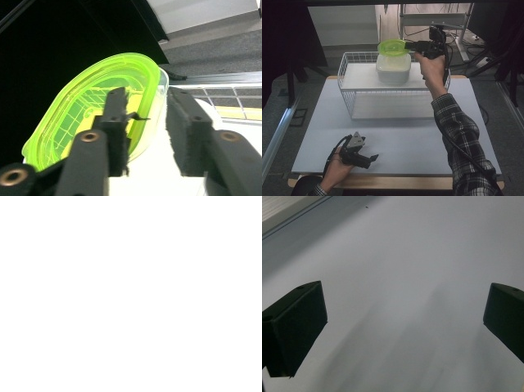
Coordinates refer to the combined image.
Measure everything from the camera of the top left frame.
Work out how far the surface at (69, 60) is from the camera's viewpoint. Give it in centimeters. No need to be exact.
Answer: 124 centimeters
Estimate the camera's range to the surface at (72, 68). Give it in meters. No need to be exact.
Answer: 1.26 meters
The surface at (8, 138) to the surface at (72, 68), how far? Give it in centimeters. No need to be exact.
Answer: 52 centimeters
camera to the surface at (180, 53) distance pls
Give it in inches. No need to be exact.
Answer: 67 inches
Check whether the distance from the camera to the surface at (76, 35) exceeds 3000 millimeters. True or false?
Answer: false
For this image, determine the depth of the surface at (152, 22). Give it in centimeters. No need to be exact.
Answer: 181 centimeters
